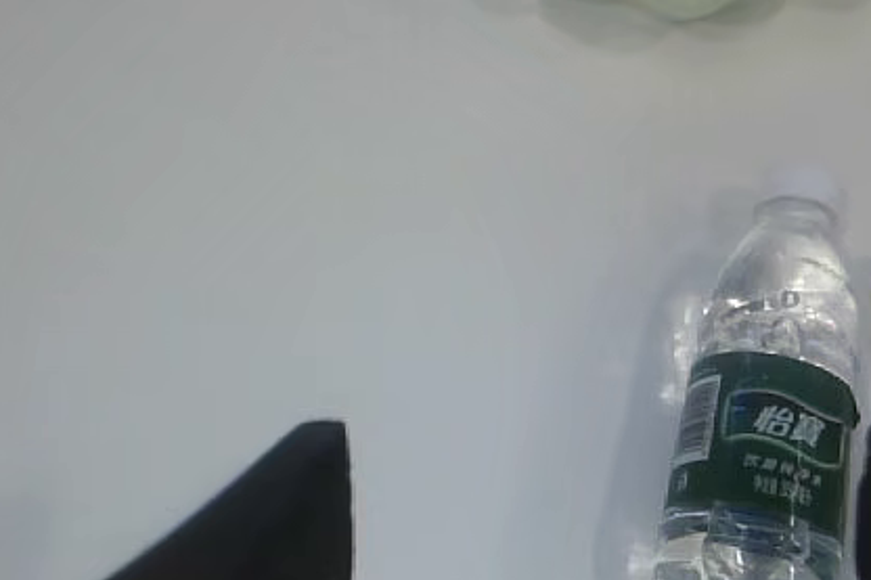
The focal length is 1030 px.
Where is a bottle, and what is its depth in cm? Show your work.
Location: (758, 484)
Endpoints: (688, 393), (858, 417)
Size in pixels = √((858 - 688)² + (417 - 393)²) = 172 px
Actual size ≈ 5.9 cm
Distance from the camera = focal length · actual size / size in pixels = 1030 · 5.9 / 172 = 35.3 cm
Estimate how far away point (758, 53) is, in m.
0.502
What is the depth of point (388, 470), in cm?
39.2
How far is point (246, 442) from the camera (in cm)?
39.8
